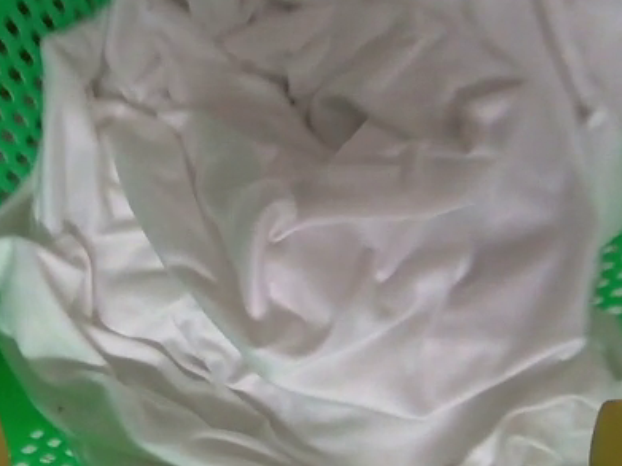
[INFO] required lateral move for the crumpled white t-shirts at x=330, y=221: Right.
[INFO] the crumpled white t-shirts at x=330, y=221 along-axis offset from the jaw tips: 92 millimetres.
